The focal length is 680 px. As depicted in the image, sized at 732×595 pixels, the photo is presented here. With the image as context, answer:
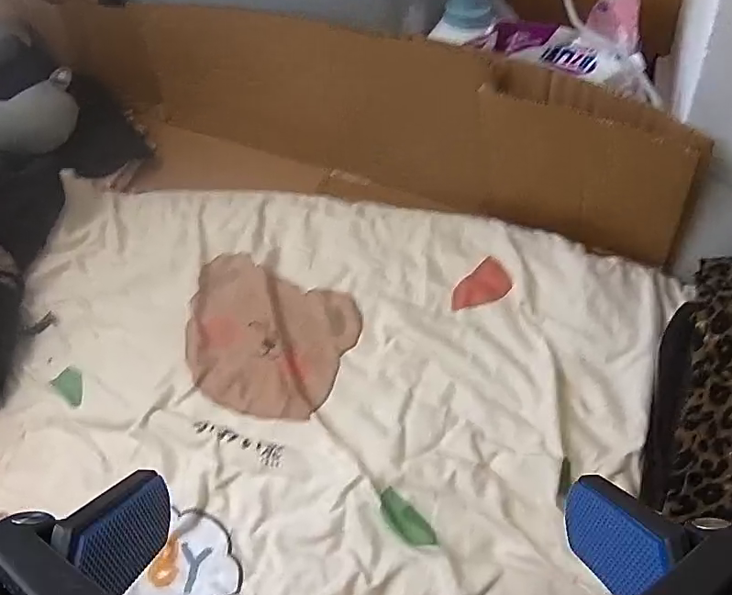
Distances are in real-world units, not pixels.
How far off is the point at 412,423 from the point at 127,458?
0.277 m

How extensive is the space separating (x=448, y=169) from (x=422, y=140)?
4.3 cm

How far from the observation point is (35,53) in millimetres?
888

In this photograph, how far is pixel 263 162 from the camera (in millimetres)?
885

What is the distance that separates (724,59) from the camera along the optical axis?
1.675 ft

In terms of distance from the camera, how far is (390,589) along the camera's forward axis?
53.5cm

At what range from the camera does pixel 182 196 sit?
824 mm

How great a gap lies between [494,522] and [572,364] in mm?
178

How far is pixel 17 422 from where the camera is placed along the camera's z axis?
2.170ft

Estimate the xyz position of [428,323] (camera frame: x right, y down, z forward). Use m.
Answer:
(0.063, 0.026, 0.695)

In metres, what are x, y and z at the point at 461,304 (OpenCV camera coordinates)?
(0.098, 0.007, 0.704)

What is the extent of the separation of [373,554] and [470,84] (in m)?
0.454

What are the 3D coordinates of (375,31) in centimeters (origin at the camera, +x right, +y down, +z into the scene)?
(0.9, -27.6, 68.3)

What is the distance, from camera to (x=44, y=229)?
2.533 feet

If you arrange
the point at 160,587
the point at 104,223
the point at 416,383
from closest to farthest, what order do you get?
the point at 160,587, the point at 416,383, the point at 104,223

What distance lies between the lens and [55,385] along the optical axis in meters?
0.683

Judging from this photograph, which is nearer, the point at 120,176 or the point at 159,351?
the point at 159,351

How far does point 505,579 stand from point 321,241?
41.2cm

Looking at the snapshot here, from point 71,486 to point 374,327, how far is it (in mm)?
345

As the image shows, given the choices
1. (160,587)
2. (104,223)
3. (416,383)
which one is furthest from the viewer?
(104,223)

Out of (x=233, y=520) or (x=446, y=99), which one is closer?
(x=233, y=520)

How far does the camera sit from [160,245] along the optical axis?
2.561 ft

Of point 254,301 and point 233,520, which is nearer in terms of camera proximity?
point 233,520
